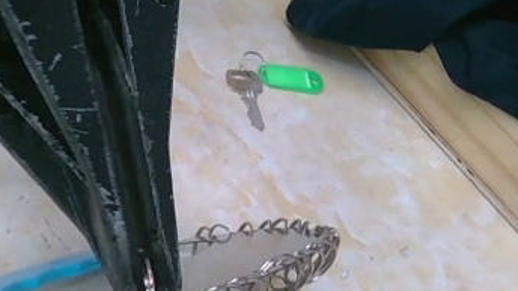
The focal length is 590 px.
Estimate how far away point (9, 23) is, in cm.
12.9
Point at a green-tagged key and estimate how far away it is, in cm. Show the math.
Pixel: (304, 80)
Endpoints: (257, 73), (322, 84)
Size in the image = √((322 - 257)² + (84 - 73)²) = 66 px
Actual size ≈ 4.8 cm
Depth = focal length × actual size / size in the image = 590 × 4.8 / 66 = 42.9 cm
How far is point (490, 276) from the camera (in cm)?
34.5
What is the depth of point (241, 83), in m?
0.39
